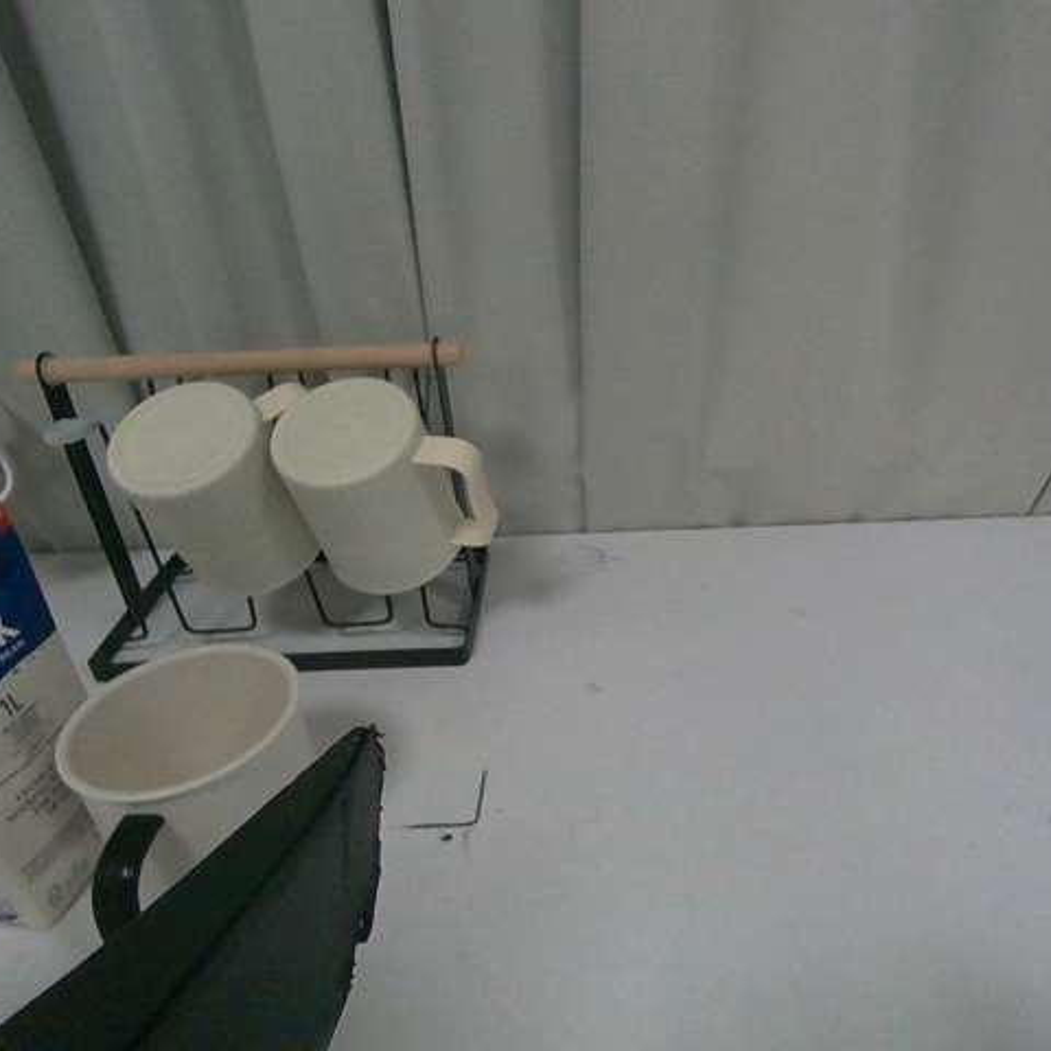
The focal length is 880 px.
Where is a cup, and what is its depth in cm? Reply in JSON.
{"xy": [364, 471], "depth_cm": 42.3}
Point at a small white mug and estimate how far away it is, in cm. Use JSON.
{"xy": [195, 738], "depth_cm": 41.5}
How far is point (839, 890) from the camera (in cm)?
38.5
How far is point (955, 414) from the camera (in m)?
0.589
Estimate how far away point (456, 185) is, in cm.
48.6
